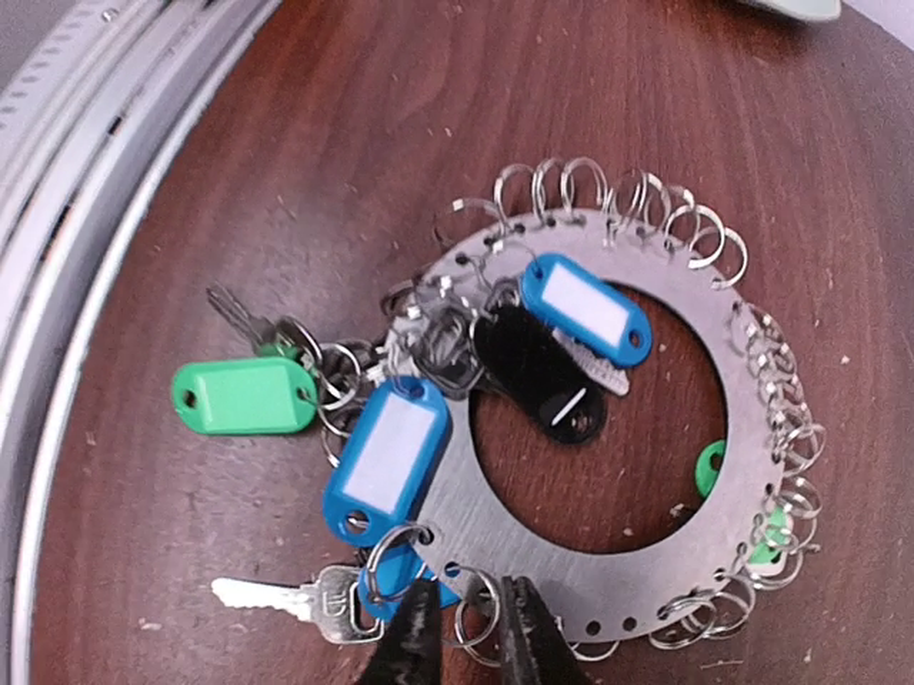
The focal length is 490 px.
Vector, fingertips to the blue tag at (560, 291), camera axes x right, y down, z forward, centimeters.
Answer: [2.8, -6.9, 5.2]
